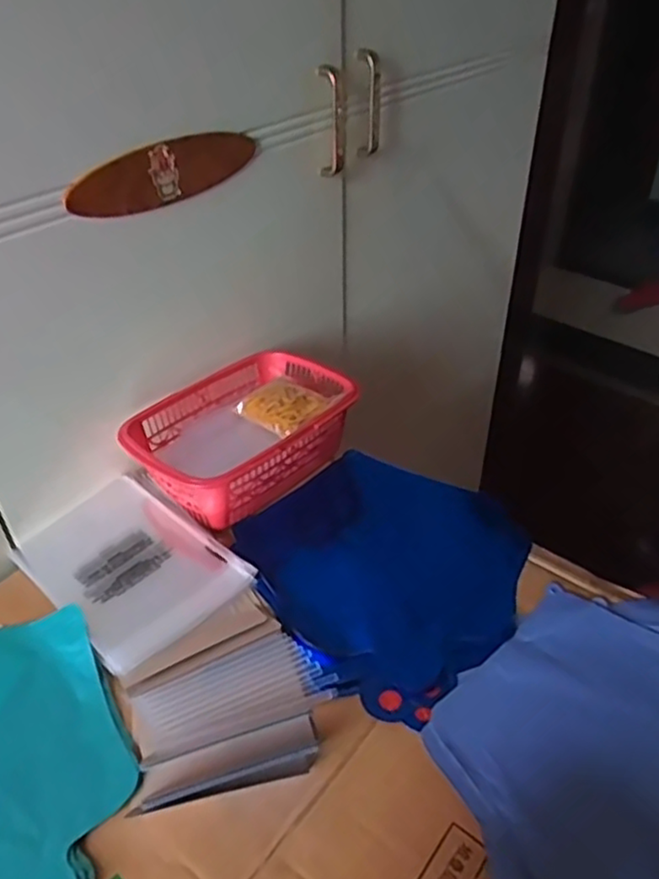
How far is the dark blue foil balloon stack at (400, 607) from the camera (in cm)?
58.2
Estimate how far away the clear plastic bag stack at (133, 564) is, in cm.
57.7
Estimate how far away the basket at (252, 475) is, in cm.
67.1
